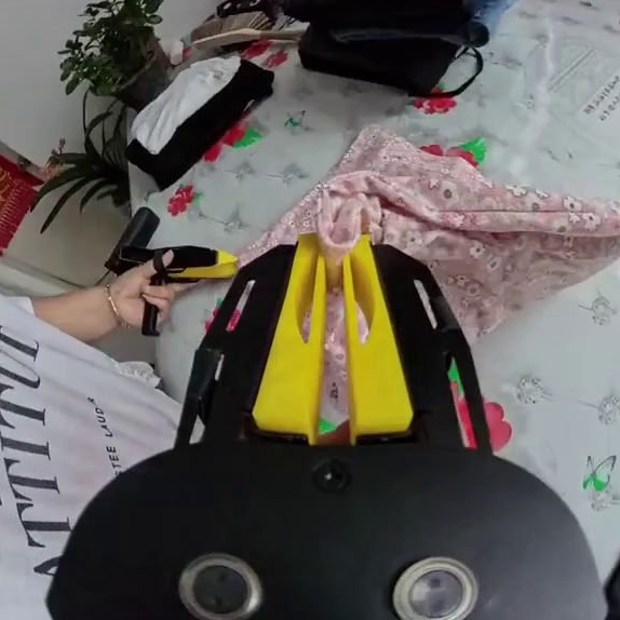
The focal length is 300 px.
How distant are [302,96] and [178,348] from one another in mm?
536

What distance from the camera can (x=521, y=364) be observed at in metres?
0.289

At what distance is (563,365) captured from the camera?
0.268 m

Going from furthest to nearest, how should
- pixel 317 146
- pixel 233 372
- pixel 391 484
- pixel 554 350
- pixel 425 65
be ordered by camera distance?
1. pixel 317 146
2. pixel 425 65
3. pixel 554 350
4. pixel 233 372
5. pixel 391 484

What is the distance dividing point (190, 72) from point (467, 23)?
1.927 feet

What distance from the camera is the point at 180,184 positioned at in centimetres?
59.5

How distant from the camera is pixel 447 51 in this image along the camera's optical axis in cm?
32.8

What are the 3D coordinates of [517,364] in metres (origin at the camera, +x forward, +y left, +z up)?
(0.290, -0.224, -0.070)

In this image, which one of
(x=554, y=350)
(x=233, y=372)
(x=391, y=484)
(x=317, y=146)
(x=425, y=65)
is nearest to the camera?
(x=391, y=484)

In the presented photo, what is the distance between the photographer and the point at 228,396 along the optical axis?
0.070 metres

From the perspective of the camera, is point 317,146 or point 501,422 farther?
point 317,146

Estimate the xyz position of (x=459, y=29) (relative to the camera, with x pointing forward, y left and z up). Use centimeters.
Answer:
(27.9, -22.2, 38.9)

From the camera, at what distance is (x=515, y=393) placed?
0.280 metres

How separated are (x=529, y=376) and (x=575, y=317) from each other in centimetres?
8.6

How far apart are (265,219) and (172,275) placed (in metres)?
0.173

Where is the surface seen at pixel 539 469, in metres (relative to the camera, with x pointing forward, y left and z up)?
(0.255, -0.238, -0.186)

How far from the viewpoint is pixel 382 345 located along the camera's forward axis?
0.254 ft

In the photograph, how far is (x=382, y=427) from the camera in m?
0.064

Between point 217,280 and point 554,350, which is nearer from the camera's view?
point 554,350

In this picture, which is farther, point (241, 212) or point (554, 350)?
point (241, 212)

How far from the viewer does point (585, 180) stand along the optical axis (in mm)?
285

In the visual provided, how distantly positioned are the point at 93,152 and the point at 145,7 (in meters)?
0.651

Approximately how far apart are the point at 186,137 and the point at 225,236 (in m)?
0.251
